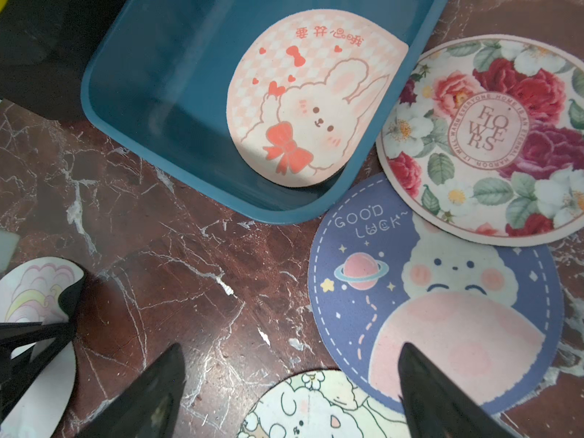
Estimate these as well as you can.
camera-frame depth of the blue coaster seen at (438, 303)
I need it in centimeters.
about 19.0cm
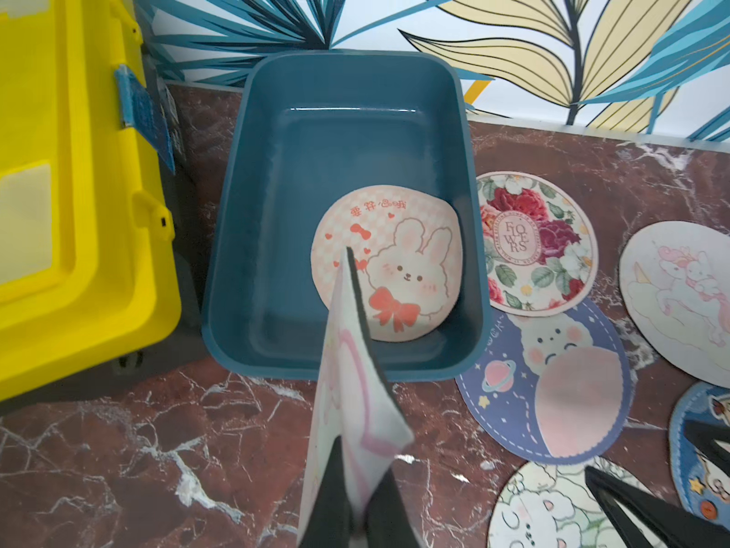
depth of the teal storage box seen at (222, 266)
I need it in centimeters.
about 28.1cm
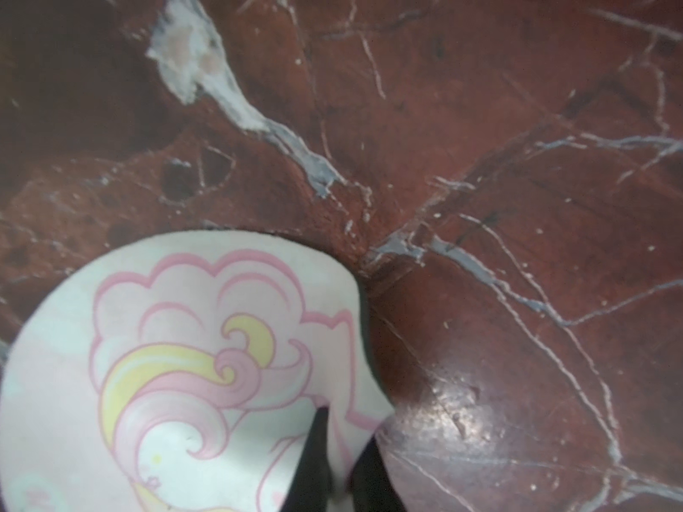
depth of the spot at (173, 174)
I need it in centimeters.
about 8.7cm
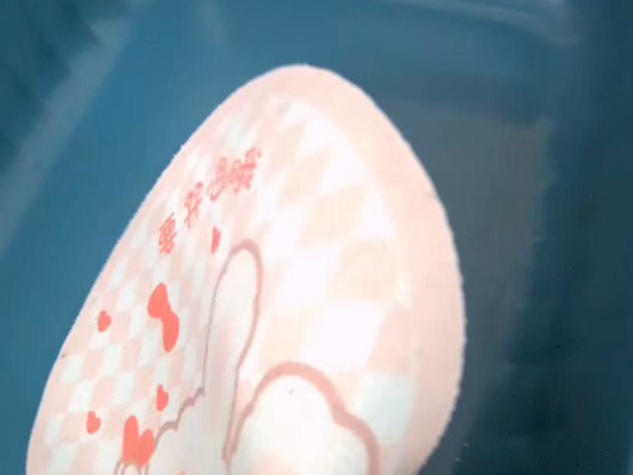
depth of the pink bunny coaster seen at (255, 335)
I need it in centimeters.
about 9.5cm
